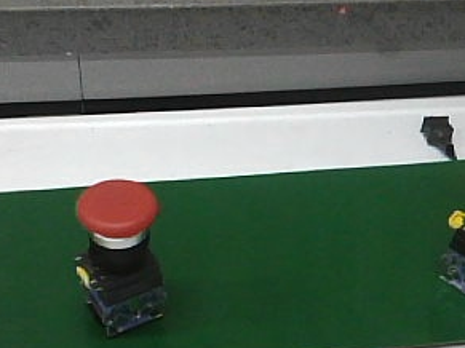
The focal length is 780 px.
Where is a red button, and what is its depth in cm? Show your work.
Location: (114, 206)
Opposite edges: (77, 208), (158, 208)
Size in the image = 158 - 77 = 81 px
Physical size: about 3.8 cm
Depth = focal length * physical size / size in the image = 780 * 3.8 / 81 = 36.6 cm
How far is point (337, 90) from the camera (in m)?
0.674
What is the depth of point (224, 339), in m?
0.403
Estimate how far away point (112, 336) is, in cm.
40.0
